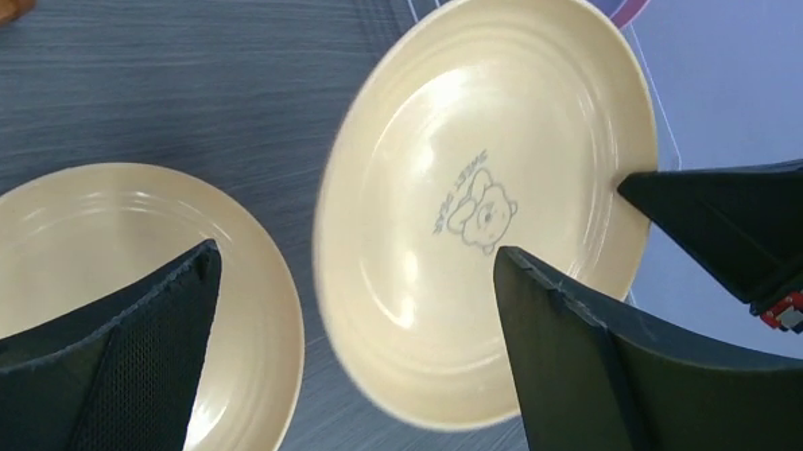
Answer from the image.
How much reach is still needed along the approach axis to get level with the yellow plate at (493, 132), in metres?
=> 0.094 m
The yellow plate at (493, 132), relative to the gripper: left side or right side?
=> right
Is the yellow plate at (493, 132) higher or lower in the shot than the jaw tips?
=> higher
